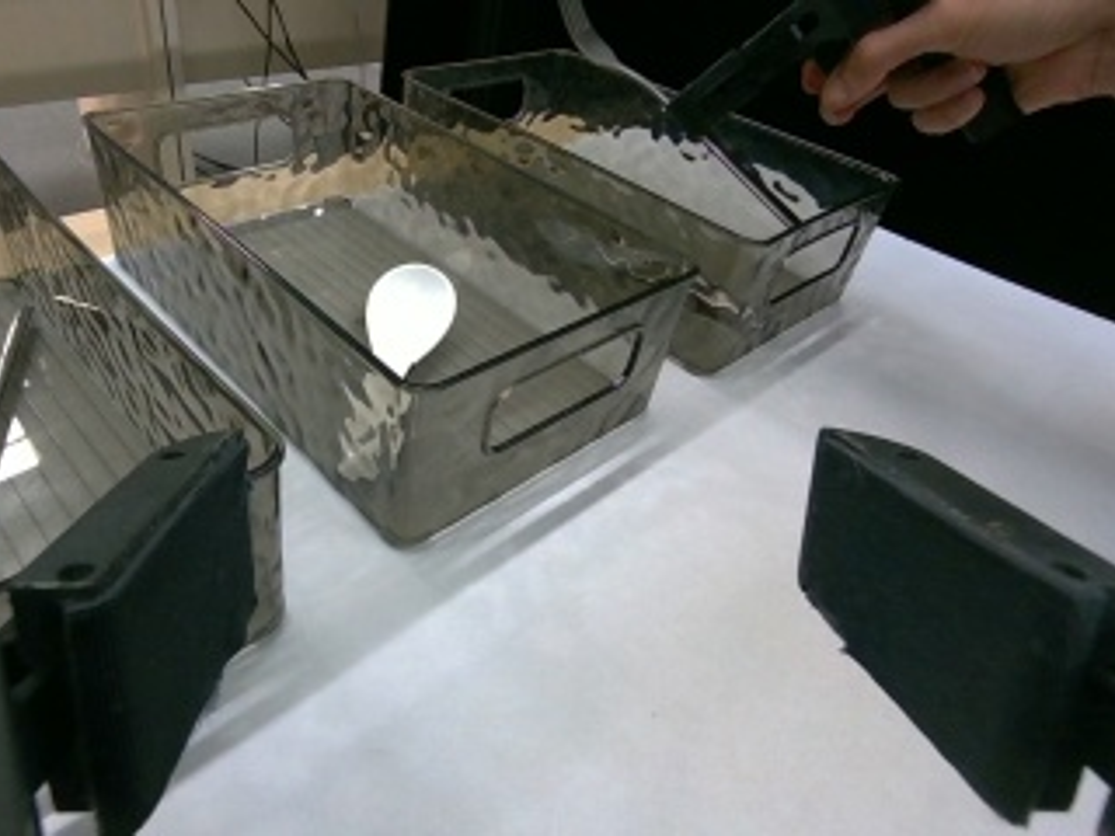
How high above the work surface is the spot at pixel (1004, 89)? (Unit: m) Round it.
It's 0.14 meters up.
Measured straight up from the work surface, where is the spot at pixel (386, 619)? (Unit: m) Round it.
Its height is 0.00 meters.
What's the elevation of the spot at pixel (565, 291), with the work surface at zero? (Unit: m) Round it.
Its height is 0.03 meters.
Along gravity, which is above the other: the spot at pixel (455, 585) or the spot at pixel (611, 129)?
The spot at pixel (611, 129) is higher.
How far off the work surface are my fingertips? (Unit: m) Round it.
I'd estimate 0.14 meters.
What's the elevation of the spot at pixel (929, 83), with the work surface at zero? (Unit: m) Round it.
Its height is 0.14 meters.
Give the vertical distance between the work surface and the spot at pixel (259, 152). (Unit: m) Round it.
It's 0.04 meters up.
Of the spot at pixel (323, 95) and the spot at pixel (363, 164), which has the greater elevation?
It's the spot at pixel (323, 95).
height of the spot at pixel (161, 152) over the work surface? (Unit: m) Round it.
It's 0.05 meters up.
